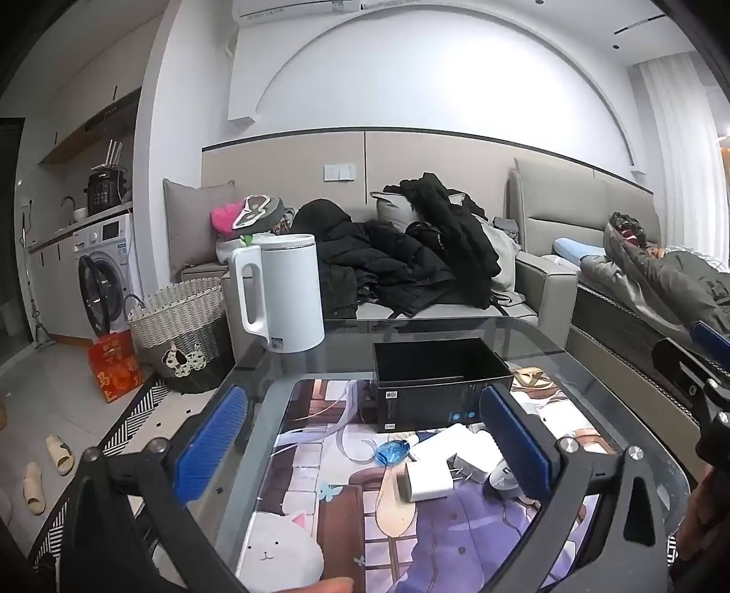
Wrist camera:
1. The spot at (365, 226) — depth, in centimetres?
125.1cm
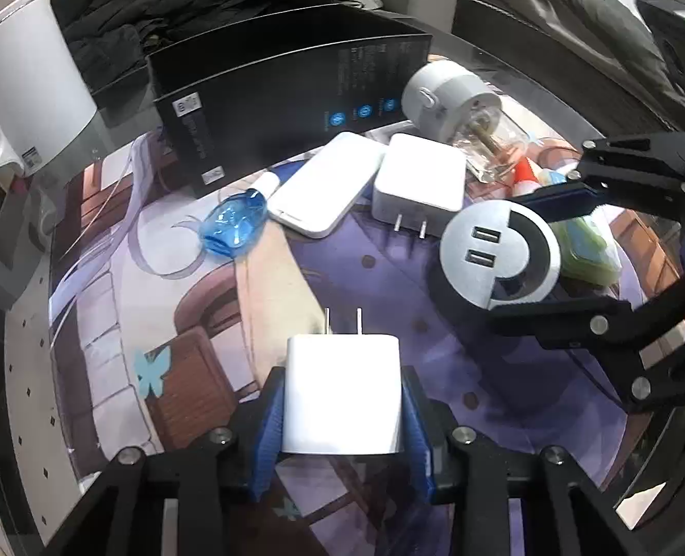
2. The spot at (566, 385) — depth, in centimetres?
12.1cm
